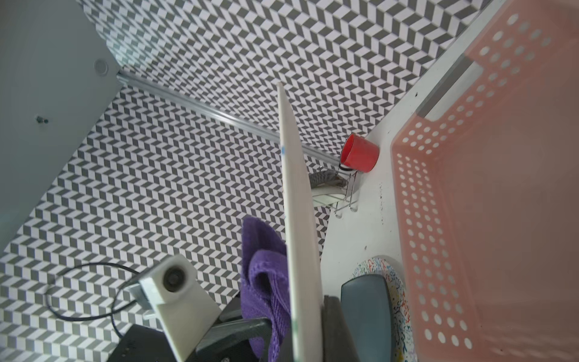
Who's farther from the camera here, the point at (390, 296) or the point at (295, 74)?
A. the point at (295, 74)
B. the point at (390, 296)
A. the point at (295, 74)
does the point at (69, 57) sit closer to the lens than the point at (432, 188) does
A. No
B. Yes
A. No
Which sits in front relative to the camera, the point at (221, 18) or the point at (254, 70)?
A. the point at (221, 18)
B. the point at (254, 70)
A. the point at (221, 18)
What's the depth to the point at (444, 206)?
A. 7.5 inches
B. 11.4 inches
B. 11.4 inches
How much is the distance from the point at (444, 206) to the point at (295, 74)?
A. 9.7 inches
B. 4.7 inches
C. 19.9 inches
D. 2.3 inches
C. 19.9 inches
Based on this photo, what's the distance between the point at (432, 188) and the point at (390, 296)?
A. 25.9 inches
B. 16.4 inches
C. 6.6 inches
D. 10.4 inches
C. 6.6 inches
